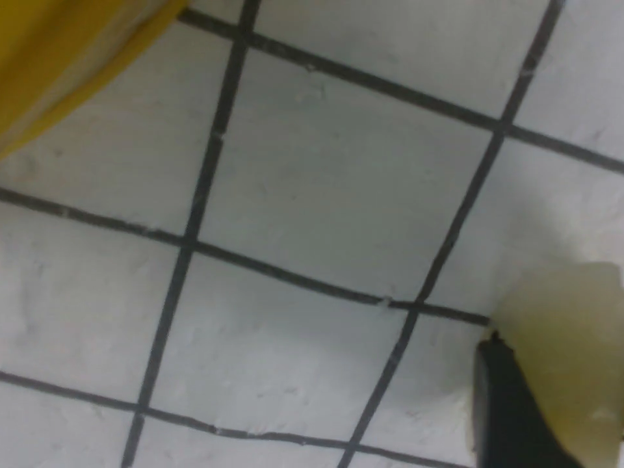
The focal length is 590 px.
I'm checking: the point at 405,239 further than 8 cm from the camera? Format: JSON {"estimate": true}
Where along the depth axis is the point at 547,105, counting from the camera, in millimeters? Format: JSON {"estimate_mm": 108}
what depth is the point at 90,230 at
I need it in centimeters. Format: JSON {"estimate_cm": 11.3}
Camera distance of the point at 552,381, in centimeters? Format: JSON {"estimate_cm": 11.7}
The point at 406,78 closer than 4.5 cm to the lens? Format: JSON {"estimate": false}
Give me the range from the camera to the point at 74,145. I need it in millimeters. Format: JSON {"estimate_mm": 107}
